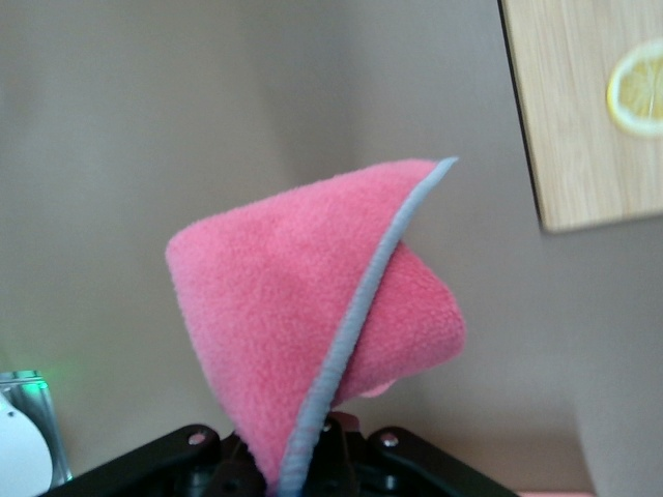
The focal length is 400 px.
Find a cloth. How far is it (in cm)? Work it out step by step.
Pixel: (291, 300)
Opposite edges: (203, 371), (448, 289)
Size in the image = √((448 − 203)² + (371 − 289)²) = 258 px
Real size ≈ 7.9 cm
Depth = focal length × real size / size in the image = 400 × 7.9 / 258 = 12.2 cm
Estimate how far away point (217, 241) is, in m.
0.133
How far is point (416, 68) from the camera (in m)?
0.329
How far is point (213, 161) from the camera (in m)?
0.396
